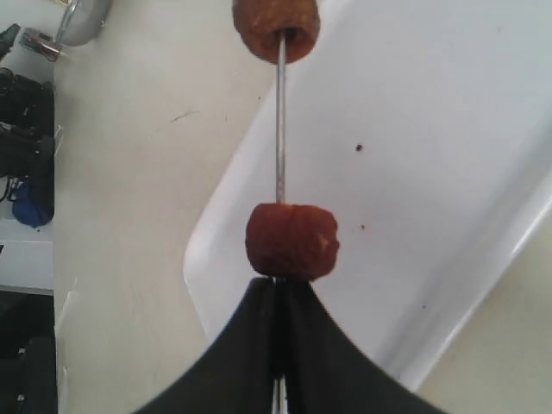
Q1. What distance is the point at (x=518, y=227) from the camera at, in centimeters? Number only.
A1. 14.2

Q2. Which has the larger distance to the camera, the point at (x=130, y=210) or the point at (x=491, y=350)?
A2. point at (x=130, y=210)

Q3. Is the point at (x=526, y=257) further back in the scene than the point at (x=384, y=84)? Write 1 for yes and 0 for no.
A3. 0

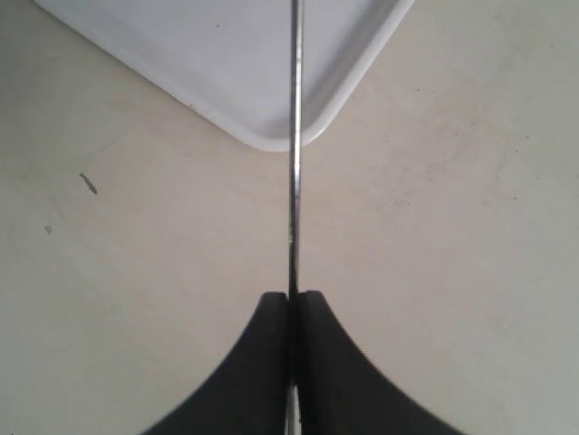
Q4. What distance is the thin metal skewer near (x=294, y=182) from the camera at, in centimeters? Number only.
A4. 22.7

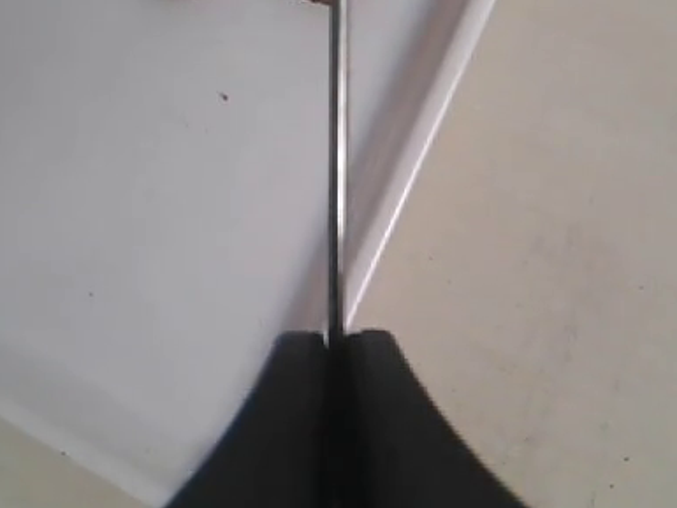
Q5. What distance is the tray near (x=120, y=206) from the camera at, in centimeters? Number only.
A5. 27.0

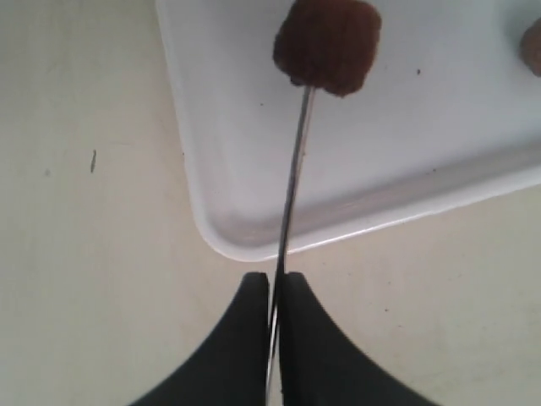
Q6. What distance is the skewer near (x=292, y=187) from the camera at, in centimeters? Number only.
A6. 19.5

